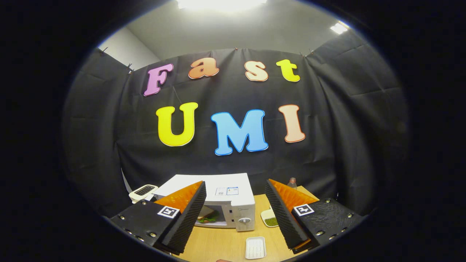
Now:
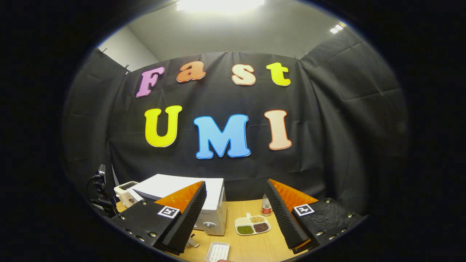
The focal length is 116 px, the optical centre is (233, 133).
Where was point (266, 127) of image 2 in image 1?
[281, 121]
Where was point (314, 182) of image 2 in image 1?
[327, 171]
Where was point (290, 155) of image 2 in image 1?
[304, 147]
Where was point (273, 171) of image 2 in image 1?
[289, 163]
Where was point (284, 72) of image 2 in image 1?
[293, 69]
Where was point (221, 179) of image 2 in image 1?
[245, 174]
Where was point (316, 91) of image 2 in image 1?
[323, 87]
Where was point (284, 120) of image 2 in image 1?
[297, 115]
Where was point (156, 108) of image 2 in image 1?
[168, 106]
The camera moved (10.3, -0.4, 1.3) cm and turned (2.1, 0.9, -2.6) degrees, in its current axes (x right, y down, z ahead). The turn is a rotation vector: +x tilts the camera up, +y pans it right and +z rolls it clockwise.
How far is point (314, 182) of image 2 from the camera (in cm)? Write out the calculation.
In image 1: (327, 171)
Lens distortion: too large to triangulate
Depth by eye ≈ 65.5 cm
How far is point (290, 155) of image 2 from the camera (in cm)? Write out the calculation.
In image 1: (304, 147)
Lens distortion: too large to triangulate
Depth by eye ≈ 71.3 cm
